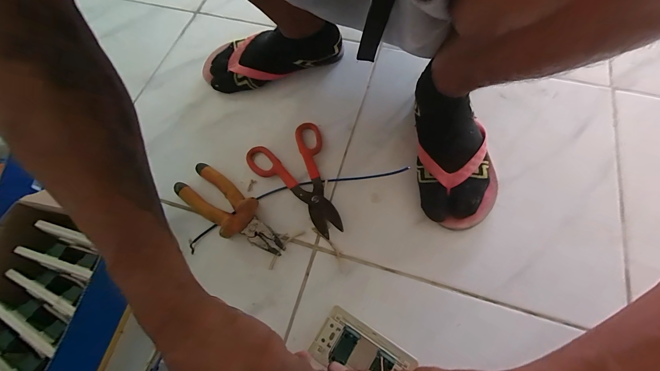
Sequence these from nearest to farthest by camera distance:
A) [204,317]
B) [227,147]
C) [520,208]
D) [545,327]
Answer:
[204,317] < [545,327] < [520,208] < [227,147]

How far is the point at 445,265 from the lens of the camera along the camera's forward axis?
0.389 metres

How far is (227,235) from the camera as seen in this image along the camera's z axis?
1.306 feet

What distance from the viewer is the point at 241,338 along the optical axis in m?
0.186

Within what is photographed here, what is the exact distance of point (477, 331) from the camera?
352mm

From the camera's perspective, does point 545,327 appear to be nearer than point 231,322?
No

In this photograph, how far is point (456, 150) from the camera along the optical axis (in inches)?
16.29

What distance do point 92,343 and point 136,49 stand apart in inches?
18.94

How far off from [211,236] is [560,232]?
0.491 m

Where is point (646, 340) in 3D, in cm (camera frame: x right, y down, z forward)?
(15.6, 7.6, 14.2)

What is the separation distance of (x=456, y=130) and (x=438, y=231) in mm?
147

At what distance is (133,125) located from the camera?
235mm

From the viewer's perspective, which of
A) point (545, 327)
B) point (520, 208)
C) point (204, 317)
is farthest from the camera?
point (520, 208)

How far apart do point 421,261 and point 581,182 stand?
0.274 meters

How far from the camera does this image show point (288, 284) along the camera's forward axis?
387 mm

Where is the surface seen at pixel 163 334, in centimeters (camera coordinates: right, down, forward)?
(-10.1, 9.0, 17.5)

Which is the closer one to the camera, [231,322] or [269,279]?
[231,322]

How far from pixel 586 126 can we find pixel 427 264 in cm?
35.5

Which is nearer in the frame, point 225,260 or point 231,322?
point 231,322

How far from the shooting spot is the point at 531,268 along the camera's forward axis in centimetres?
38.3

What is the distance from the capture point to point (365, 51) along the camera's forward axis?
0.376 meters

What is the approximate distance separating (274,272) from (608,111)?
58.3 centimetres

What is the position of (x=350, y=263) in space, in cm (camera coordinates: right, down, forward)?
(2.8, 10.7, 39.3)
